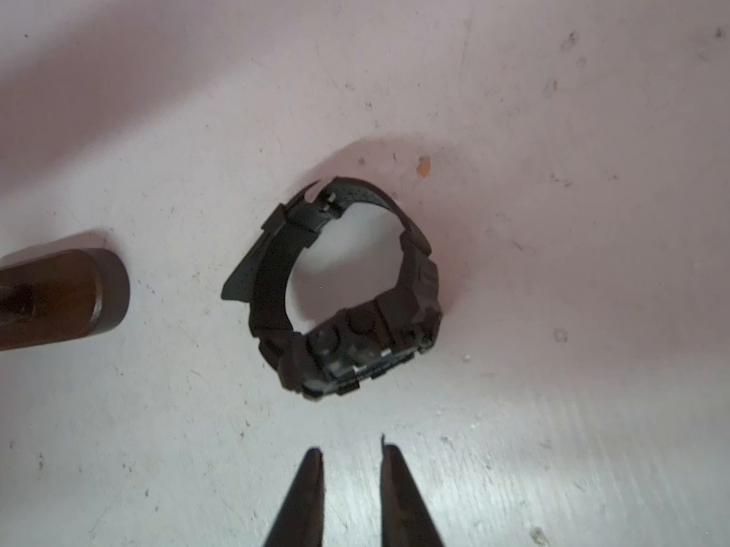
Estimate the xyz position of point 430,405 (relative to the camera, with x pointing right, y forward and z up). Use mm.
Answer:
(26, 156, -50)

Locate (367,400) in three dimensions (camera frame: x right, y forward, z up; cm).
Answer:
(0.1, 16.5, -5.1)

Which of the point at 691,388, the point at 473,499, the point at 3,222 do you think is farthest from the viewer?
the point at 3,222

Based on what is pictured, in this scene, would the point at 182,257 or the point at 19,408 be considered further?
the point at 19,408

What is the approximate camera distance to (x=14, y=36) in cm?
23.2

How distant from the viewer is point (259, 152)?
17.5cm

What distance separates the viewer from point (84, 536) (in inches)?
9.06

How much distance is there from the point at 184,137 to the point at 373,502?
188 millimetres

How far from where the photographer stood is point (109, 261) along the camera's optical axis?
7.99 inches

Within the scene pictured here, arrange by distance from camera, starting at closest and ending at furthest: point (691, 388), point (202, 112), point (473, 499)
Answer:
point (691, 388)
point (473, 499)
point (202, 112)

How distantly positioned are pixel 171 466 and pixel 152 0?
23.6 cm

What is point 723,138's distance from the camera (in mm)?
120

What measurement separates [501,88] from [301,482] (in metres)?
0.138

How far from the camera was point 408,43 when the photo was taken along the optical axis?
0.150 meters

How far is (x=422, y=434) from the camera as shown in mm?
158

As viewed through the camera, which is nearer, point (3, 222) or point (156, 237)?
point (156, 237)

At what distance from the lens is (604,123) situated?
13.0cm

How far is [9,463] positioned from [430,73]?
34.7cm

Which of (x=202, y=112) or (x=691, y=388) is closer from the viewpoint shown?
(x=691, y=388)

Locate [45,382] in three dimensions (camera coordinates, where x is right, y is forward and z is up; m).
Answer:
(-0.204, 0.236, -0.064)

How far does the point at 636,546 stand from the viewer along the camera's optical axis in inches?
5.34

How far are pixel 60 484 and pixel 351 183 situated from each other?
0.854ft

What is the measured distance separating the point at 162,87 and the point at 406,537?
21.8 cm
